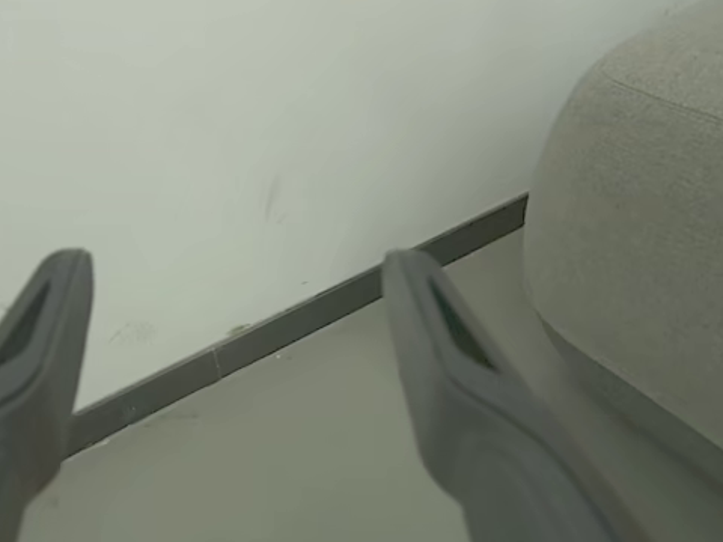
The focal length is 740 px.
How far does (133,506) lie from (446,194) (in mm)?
481

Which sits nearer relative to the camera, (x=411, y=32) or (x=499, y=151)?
(x=411, y=32)

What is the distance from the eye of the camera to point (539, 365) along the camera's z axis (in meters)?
0.77

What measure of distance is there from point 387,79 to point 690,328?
372 mm

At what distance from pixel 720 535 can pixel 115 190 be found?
57.5cm

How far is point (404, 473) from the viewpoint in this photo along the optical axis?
0.69m

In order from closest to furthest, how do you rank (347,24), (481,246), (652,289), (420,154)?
(652,289) → (347,24) → (420,154) → (481,246)

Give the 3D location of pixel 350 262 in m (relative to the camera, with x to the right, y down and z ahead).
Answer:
(-0.013, -0.010, 0.833)

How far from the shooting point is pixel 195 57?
613 millimetres

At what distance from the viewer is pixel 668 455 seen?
2.242 ft

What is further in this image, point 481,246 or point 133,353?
point 481,246

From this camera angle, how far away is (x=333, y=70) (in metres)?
0.70

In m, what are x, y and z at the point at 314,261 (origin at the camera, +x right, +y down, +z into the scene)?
(-0.052, -0.012, 0.802)

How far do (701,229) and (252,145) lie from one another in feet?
1.26

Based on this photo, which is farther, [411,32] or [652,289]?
[411,32]

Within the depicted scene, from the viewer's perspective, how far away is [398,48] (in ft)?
2.40

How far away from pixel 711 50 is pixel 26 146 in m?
0.52

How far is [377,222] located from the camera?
32.55 inches

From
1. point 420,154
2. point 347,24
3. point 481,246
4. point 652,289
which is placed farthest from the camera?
point 481,246

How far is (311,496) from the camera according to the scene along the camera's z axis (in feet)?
2.22

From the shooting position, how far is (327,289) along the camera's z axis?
0.83 meters

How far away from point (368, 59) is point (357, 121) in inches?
2.53

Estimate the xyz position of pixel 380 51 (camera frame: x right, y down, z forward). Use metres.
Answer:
(0.019, -0.219, 0.719)
